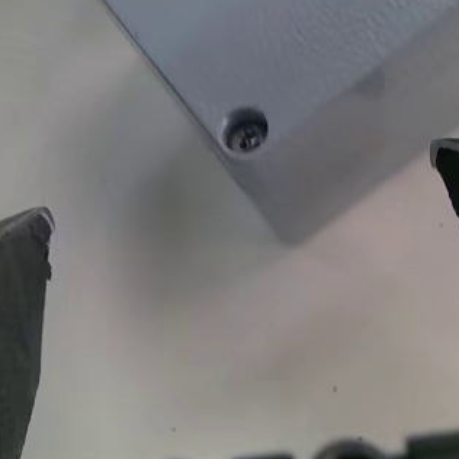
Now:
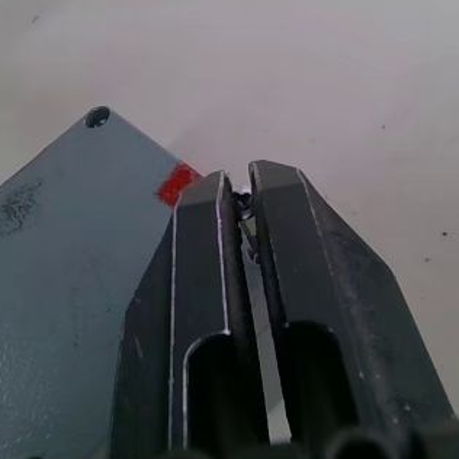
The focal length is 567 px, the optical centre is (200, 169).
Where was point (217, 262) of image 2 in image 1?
on the gripper
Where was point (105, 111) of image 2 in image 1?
out of view
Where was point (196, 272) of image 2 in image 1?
on the gripper
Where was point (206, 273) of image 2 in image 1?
on the gripper
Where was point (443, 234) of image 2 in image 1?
out of view
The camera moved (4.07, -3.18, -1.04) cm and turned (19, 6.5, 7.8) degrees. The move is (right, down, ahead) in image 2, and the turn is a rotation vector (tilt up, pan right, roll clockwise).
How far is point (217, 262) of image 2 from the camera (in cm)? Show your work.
Same point in image 1: it moves with the camera, so can't triangulate
Depth ~ 7.5 cm
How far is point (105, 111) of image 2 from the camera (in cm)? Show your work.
Same point in image 1: out of view, so can't triangulate
Depth ~ 15.1 cm
